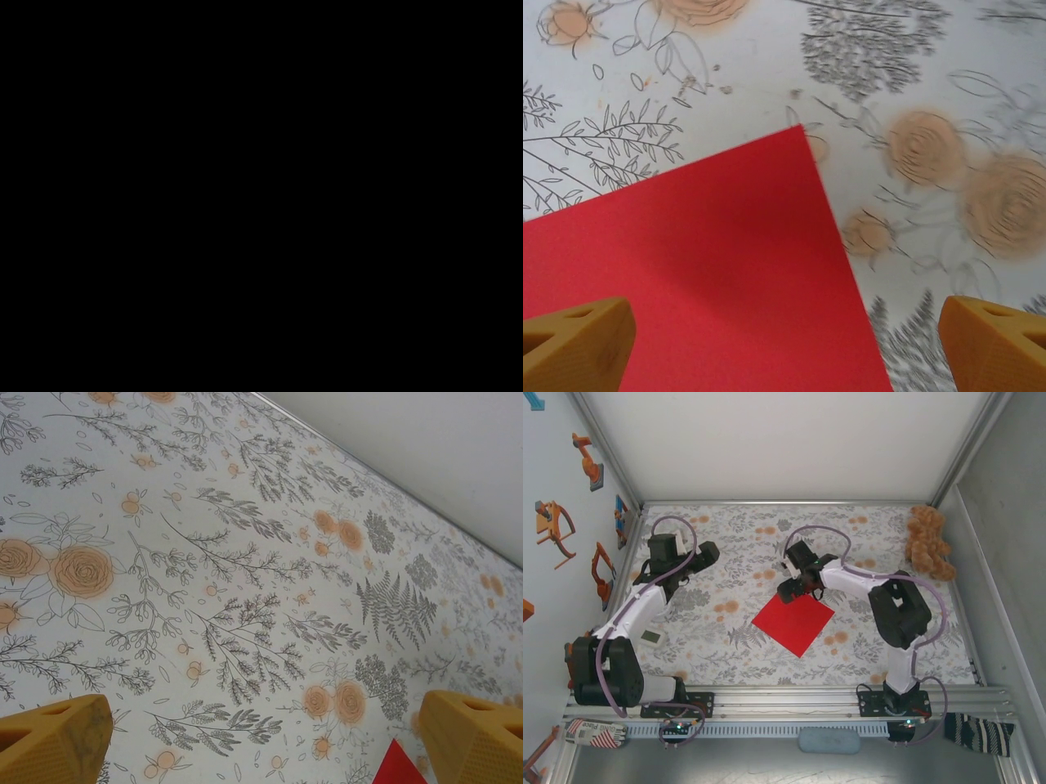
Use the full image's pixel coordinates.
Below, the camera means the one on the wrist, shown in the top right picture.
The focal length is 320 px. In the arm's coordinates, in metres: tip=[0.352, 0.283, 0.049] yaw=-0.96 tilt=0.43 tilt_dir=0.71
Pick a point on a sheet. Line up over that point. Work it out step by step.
Sheet: pixel (711, 277)
Where the gripper would land: (790, 280)
Error right in the picture: about -0.032 m
Error up in the picture: about 0.002 m
Picture right, in the arm's axes = (cos(yaw), sin(yaw)) = (cos(-0.96), sin(-0.96)) = (0.574, -0.819)
Picture up, in the arm's axes = (-sin(yaw), cos(yaw)) = (0.819, 0.574)
Move = error right * picture right + error up * picture up = -0.032 * (0.574, -0.819) + 0.002 * (0.819, 0.574) = (-0.017, 0.027) m
Target = tip + move = (0.352, 0.283) + (-0.017, 0.027) = (0.335, 0.310) m
Distance to move = sqrt((-0.017)^2 + 0.027^2) = 0.032 m
Already lined up (within 0.02 m)? 0.032 >= 0.02, so no
